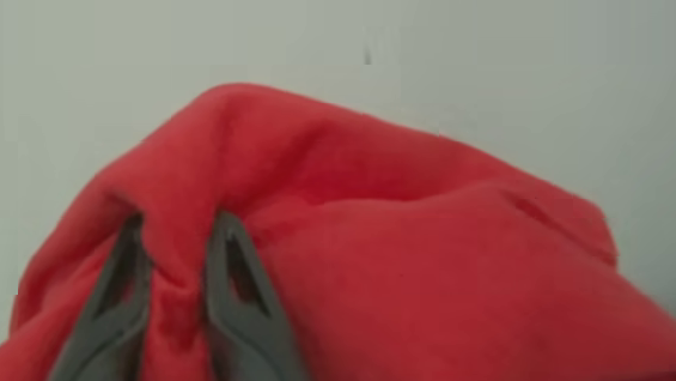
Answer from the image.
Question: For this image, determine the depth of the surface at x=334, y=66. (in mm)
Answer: 425 millimeters.

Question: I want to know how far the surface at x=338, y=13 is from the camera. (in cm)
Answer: 41.4 centimeters.

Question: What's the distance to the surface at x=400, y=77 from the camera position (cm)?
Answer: 44.8 centimeters.

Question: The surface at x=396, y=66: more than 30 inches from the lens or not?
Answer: No.

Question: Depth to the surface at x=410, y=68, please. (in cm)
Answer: 45.0 centimeters.

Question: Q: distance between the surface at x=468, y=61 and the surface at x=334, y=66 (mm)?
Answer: 103 millimeters.

